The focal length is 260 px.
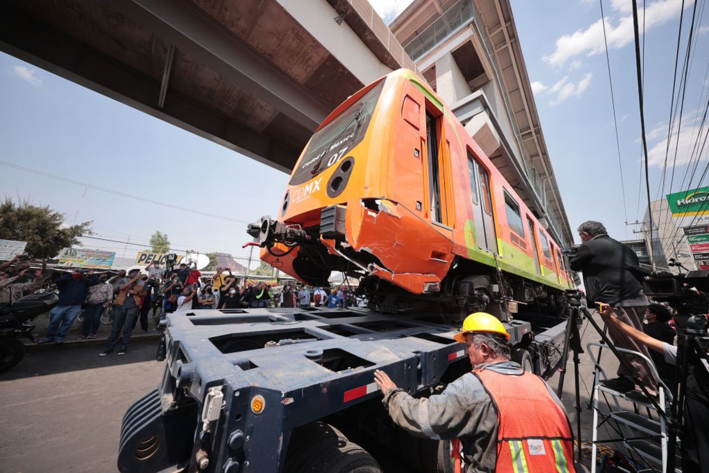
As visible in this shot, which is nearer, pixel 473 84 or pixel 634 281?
pixel 634 281

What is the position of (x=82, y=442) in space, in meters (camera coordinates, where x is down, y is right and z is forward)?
(2.16, -2.86, 2.76)

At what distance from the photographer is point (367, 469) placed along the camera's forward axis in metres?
1.44

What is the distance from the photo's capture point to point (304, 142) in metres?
7.79

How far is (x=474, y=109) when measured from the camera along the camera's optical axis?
8.08 meters

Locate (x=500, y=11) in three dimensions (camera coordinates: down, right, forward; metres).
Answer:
(-10.18, 6.62, 11.90)

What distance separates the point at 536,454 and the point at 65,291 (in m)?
8.91

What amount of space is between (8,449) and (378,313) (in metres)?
4.06

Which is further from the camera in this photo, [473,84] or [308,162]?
[473,84]

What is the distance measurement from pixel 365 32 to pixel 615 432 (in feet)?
26.5

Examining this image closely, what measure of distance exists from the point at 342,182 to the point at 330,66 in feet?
13.7

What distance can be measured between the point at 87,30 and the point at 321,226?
596 centimetres

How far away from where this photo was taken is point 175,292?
9.11 m

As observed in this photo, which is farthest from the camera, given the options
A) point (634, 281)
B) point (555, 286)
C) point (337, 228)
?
point (555, 286)

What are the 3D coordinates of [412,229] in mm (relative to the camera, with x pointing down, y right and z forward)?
(-59, 512, 2301)

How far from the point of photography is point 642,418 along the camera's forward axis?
2.75 m

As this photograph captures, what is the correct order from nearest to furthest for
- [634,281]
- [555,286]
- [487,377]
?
[487,377] < [634,281] < [555,286]

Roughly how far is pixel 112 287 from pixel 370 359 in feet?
27.3

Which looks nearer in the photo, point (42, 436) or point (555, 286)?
point (42, 436)

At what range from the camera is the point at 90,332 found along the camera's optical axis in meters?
6.67

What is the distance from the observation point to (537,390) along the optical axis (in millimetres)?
1408

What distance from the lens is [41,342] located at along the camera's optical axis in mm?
5691

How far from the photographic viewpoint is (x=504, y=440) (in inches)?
50.9
